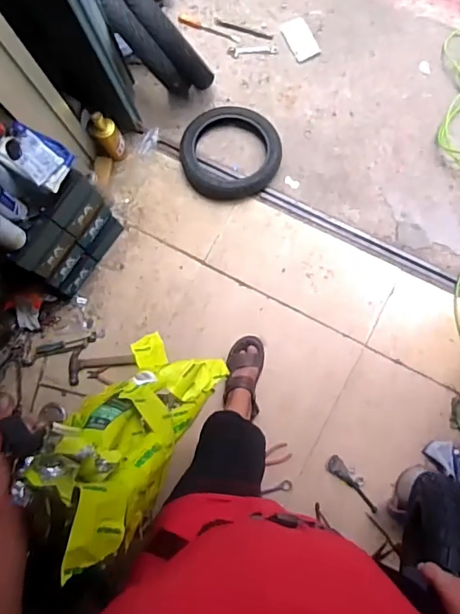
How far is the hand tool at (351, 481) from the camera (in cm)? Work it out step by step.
Edges: (327, 460), (377, 509)
True size across the view ≈ 21.1 cm
Size in pixels = sqrt((377 - 327)^2 + (509 - 460)^2) = 70 px
Focal length ≈ 470 px
Depth = focal length * true size / size in pixels = 470 * 21.1 / 70 = 141.7 cm
